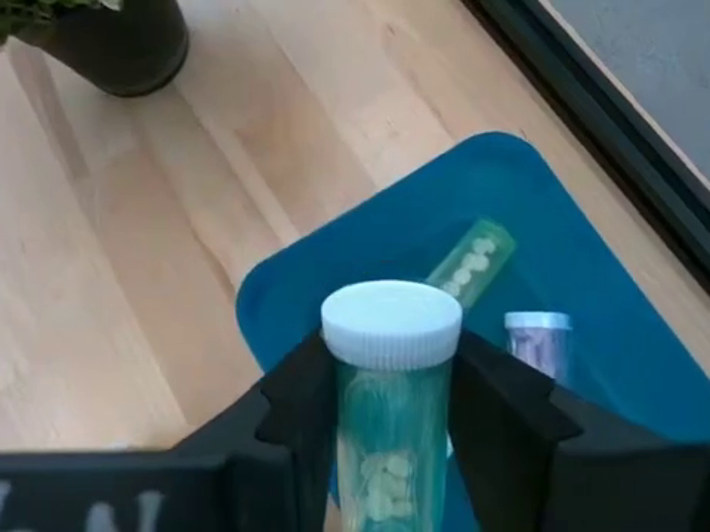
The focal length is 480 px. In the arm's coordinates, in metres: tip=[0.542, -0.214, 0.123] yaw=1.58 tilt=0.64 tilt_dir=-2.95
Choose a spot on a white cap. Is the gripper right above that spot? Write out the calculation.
White cap: pixel (391, 328)
Spot straight below the gripper: (396, 342)
Error right in the picture ~ 0.000 m
Error up in the picture ~ 0.000 m
Picture right, in the arm's axes = (cos(yaw), sin(yaw)) = (cos(1.58), sin(1.58)) = (-0.009, 1.000)
Picture up, in the arm's axes = (-sin(yaw), cos(yaw)) = (-1.000, -0.009)
Move = error right * picture right + error up * picture up = 0.000 * (-0.009, 1.000) + 0.000 * (-1.000, -0.009) = (0.000, 0.000) m
Goal = tip + move = (0.542, -0.214) + (0.000, 0.000) = (0.542, -0.214) m
Length of the move = sqrt(0.000**2 + 0.000**2) = 0.000 m
Lined up (within 0.02 m)? 0.000 < 0.02, so yes
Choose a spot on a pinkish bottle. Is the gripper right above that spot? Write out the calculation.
Pinkish bottle: pixel (536, 339)
Spot straight below the gripper: (396, 342)
Error right in the picture ~ 0.054 m
Error up in the picture ~ 0.011 m
Picture right, in the arm's axes = (cos(yaw), sin(yaw)) = (cos(1.58), sin(1.58)) = (-0.009, 1.000)
Picture up, in the arm's axes = (-sin(yaw), cos(yaw)) = (-1.000, -0.009)
Move = error right * picture right + error up * picture up = 0.054 * (-0.009, 1.000) + 0.011 * (-1.000, -0.009) = (-0.011, 0.054) m
Goal = tip + move = (0.542, -0.214) + (-0.011, 0.054) = (0.531, -0.160) m
Length of the move = sqrt((-0.011)**2 + 0.054**2) = 0.055 m
Lined up (within 0.02 m)? 0.055 >= 0.02, so no
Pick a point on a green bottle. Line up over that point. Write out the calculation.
Green bottle: pixel (471, 265)
Spot straight below the gripper: (396, 342)
Error right in the picture ~ 0.030 m
Error up in the picture ~ 0.045 m
Picture right, in the arm's axes = (cos(yaw), sin(yaw)) = (cos(1.58), sin(1.58)) = (-0.009, 1.000)
Picture up, in the arm's axes = (-sin(yaw), cos(yaw)) = (-1.000, -0.009)
Move = error right * picture right + error up * picture up = 0.030 * (-0.009, 1.000) + 0.045 * (-1.000, -0.009) = (-0.045, 0.030) m
Goal = tip + move = (0.542, -0.214) + (-0.045, 0.030) = (0.497, -0.184) m
Length of the move = sqrt((-0.045)**2 + 0.030**2) = 0.054 m
Lined up before moving (within 0.02 m)? 0.054 >= 0.02, so no
